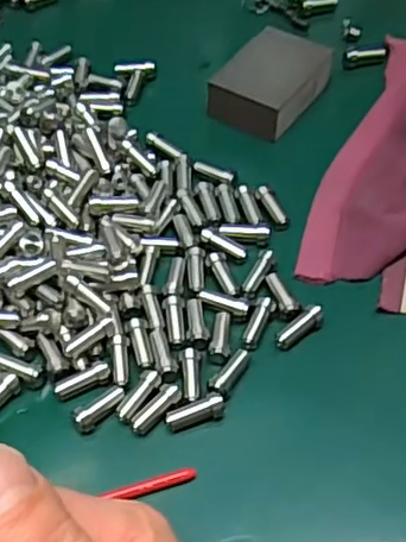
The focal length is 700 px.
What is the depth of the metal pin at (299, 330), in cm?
34.4
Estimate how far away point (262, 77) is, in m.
0.420
